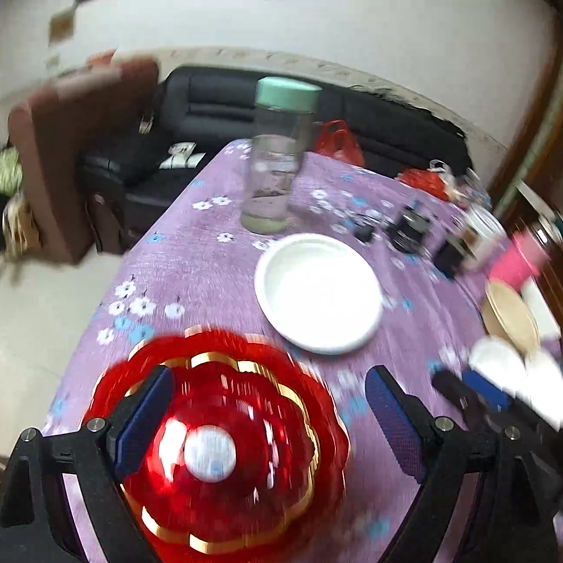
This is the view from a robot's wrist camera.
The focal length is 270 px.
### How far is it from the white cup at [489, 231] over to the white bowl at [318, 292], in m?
Approx. 0.361 m.

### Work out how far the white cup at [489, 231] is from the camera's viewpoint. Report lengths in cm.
Approx. 35.5 cm.

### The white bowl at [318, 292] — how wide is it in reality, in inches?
Approx. 5.4 in.

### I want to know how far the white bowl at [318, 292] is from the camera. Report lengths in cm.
Approx. 31.2 cm.

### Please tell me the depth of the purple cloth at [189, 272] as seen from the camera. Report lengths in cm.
Approx. 30.5 cm.

